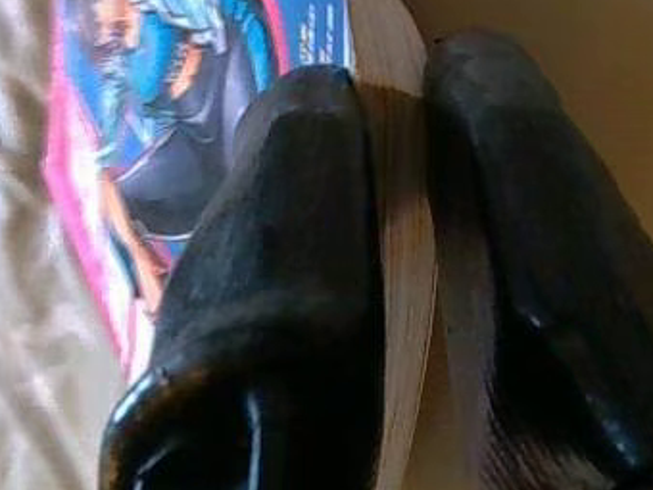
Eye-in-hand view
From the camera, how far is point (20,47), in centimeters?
About 27.5 cm.
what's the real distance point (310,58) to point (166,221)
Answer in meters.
roughly 0.076 m
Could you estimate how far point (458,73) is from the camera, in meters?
Close to 0.088 m.
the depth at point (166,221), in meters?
Looks like 0.189 m.
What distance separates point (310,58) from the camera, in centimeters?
It's roughly 12.7 cm from the lens.
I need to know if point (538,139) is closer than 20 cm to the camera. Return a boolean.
true
